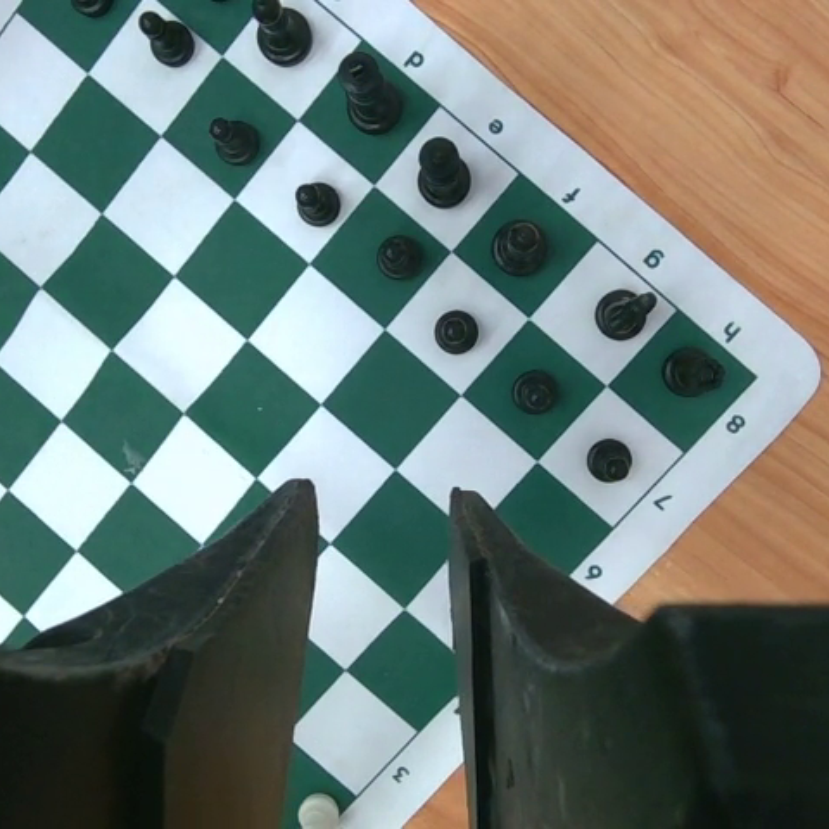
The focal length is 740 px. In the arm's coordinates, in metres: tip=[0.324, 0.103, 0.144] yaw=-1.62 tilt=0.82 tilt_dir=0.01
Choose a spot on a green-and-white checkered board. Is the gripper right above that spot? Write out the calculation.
Green-and-white checkered board: at (123, 349)
Going straight down, the gripper lands at: (421, 438)
Gap right in the image ≈ -0.115 m
Gap up in the image ≈ 0.034 m
Image right, in the arm's axes = (cos(yaw), sin(yaw)) = (cos(-1.62), sin(-1.62)) = (-0.049, -0.999)
Image up, in the arm's axes = (-sin(yaw), cos(yaw)) = (0.999, -0.049)
Move = gap right · image right + gap up · image up = -0.115 · (-0.049, -0.999) + 0.034 · (0.999, -0.049) = (0.040, 0.113) m
Goal = tip + move = (0.324, 0.103) + (0.040, 0.113) = (0.364, 0.216) m
Distance to move = √(0.040² + 0.113²) = 0.120 m
Lined up (within 0.02 m)? 0.120 ≥ 0.02, so no
